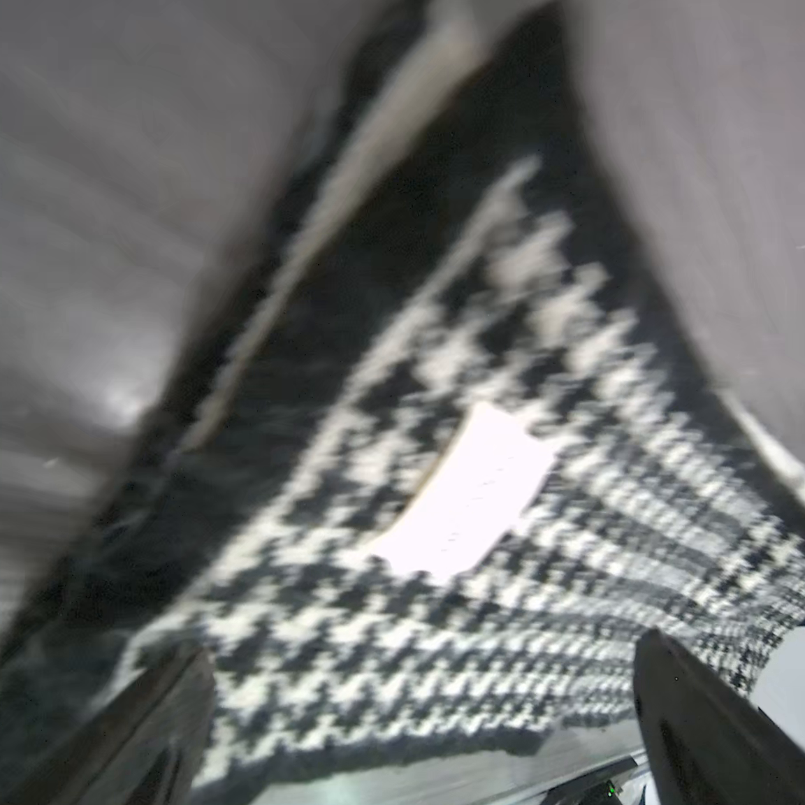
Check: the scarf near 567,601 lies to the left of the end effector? no
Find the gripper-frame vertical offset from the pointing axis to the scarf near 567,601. 3.6 inches down
